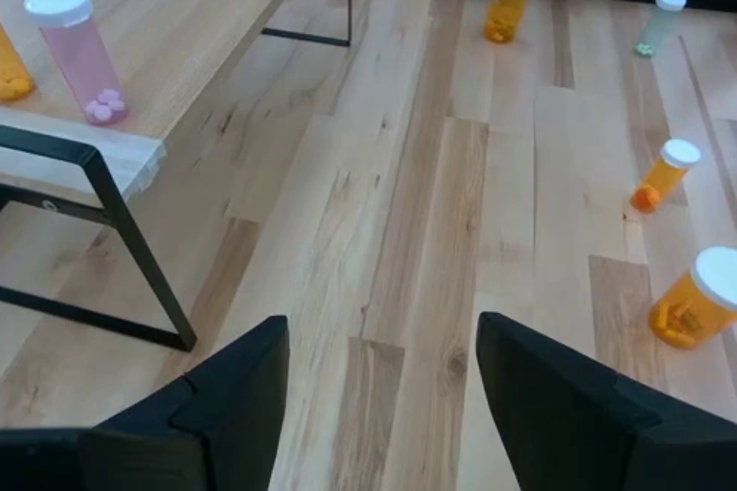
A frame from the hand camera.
**Question:** Compared to the small pink bottle at pixel (58, 5), is the white cap at pixel (734, 279) down or up on screen?
**Answer:** down

**Question:** Which way must the white cap at pixel (734, 279) move to reach the small pink bottle at pixel (58, 5), left or right?
**Answer:** left

